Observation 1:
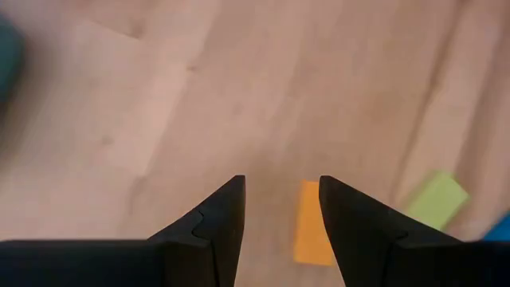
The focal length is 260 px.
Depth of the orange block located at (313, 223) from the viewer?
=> About 18.9 centimetres from the camera.
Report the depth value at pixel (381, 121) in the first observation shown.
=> Maybe 21.3 centimetres.
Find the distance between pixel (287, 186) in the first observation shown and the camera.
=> 20.3 centimetres from the camera.
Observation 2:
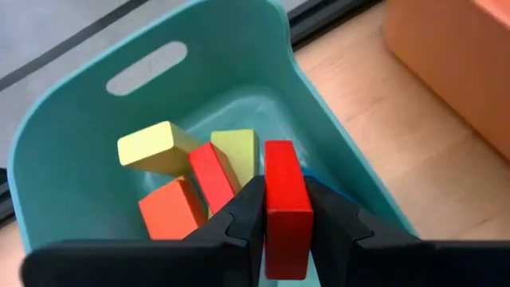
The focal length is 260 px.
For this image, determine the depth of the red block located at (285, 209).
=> About 8.0 centimetres.
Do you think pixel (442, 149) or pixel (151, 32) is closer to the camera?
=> Pixel (151, 32) is the nearer one.
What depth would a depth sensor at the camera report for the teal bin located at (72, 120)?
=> Looks like 13.1 centimetres.
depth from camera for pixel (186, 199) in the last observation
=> 14.8 centimetres.
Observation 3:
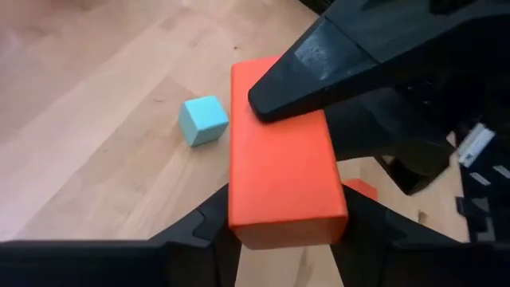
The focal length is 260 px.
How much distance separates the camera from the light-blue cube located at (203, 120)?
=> Approximately 20.9 centimetres.
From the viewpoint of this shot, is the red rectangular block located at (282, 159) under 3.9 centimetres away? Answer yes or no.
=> No.
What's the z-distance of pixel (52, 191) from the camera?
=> That's 16.9 centimetres.
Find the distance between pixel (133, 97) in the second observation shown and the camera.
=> Looks like 14.5 centimetres.
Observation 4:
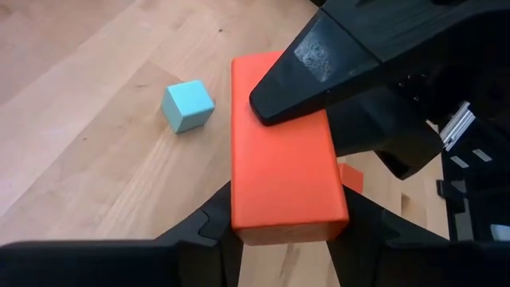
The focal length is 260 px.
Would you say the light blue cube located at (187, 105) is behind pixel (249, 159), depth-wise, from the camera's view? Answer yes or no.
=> Yes.
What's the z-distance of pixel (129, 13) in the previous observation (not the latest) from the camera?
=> Roughly 26.0 centimetres.
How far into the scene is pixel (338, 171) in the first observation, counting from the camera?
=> Looks like 20.7 centimetres.
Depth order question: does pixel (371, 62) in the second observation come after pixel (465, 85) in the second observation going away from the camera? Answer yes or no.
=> Yes.
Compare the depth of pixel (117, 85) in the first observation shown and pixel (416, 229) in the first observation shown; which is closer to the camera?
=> Pixel (416, 229) in the first observation shown.
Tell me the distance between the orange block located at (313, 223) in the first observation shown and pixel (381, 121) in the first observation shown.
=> Just about 10.1 centimetres.
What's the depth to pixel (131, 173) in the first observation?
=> Maybe 19.2 centimetres.
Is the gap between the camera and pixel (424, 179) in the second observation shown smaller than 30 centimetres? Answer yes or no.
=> Yes.
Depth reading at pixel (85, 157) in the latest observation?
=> It's 18.1 centimetres away.
